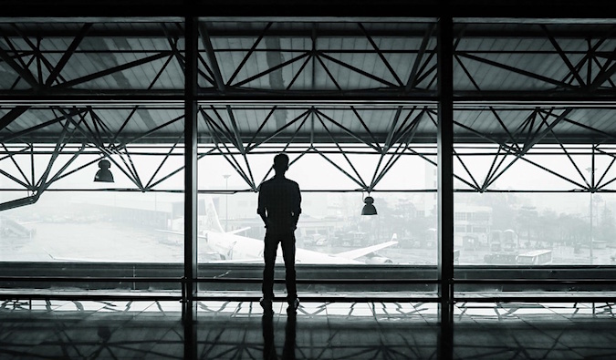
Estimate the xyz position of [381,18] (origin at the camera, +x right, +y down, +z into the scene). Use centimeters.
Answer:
(86, -191, 543)

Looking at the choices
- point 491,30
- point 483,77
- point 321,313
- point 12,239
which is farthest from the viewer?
point 12,239

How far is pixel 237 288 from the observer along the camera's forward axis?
494 inches

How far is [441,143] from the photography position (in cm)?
545

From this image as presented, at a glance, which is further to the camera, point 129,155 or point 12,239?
point 12,239

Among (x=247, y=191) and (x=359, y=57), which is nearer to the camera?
(x=359, y=57)

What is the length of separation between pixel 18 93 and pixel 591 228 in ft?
80.0

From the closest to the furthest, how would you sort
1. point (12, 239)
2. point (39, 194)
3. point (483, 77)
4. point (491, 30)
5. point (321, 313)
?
point (321, 313)
point (491, 30)
point (483, 77)
point (39, 194)
point (12, 239)

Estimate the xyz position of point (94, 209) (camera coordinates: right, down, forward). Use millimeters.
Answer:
(-11569, 1582, 24938)

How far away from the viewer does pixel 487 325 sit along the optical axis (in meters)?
4.54

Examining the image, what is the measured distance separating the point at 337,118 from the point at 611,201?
11992 mm

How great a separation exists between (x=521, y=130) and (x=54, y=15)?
10564mm

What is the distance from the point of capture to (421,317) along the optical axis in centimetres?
482

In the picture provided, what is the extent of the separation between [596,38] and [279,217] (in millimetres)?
6714

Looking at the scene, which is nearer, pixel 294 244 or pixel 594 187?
pixel 294 244

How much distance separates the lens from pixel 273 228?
16.5 ft

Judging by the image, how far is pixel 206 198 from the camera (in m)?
23.9

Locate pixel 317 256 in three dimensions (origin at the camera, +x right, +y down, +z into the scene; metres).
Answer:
(0.52, 4.36, 26.16)

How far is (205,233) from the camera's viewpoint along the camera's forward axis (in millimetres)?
29484

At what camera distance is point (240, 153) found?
459 inches

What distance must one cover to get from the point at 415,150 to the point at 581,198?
13.9 m

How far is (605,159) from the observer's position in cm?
1380

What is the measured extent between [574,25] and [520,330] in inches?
221
